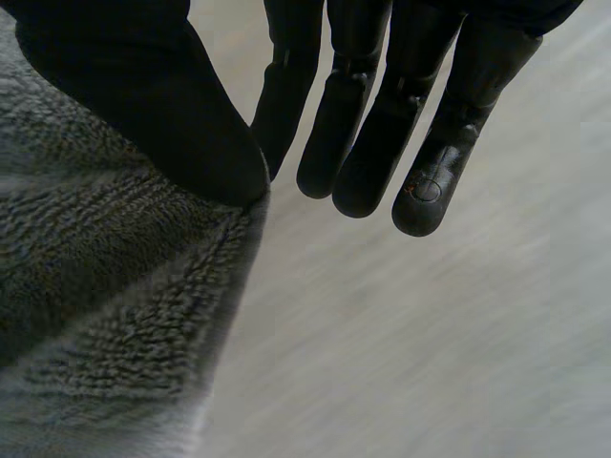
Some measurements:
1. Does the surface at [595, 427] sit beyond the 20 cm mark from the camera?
Yes
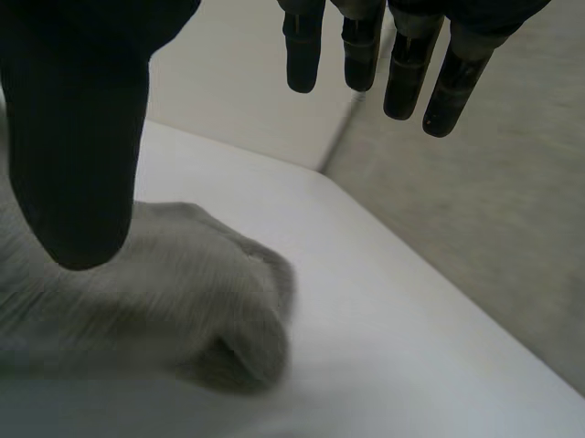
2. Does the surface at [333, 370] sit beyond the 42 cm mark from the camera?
No
